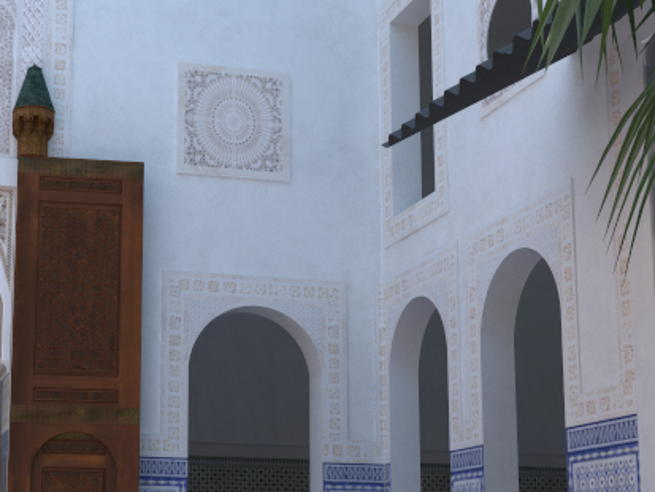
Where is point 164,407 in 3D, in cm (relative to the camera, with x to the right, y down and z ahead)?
(-74, 73, 624)

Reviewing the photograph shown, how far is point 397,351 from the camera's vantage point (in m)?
6.58

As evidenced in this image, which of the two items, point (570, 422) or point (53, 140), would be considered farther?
point (53, 140)

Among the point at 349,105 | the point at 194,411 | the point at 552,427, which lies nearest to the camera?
the point at 349,105

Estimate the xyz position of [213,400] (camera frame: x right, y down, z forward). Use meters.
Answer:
(-0.72, 0.98, 8.70)

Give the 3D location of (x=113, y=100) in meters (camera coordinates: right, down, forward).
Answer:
(-1.01, -0.68, 6.49)

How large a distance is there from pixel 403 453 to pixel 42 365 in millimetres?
1738

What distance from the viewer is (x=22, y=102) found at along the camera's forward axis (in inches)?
245

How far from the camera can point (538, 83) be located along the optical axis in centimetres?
542

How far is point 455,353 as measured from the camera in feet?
19.4

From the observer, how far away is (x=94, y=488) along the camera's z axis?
19.5 feet

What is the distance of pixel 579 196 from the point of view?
199 inches

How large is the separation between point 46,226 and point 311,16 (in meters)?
1.75

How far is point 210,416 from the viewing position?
8.67m

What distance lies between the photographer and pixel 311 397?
6651mm

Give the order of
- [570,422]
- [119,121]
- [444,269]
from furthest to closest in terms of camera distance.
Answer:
[119,121]
[444,269]
[570,422]

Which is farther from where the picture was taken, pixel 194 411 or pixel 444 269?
pixel 194 411

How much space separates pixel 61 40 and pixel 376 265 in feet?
6.04

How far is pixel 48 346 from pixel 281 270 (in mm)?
1197

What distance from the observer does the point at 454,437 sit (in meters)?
5.85

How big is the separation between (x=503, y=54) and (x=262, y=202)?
267cm

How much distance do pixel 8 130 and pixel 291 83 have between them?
4.63 feet

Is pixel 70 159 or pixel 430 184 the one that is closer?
pixel 70 159
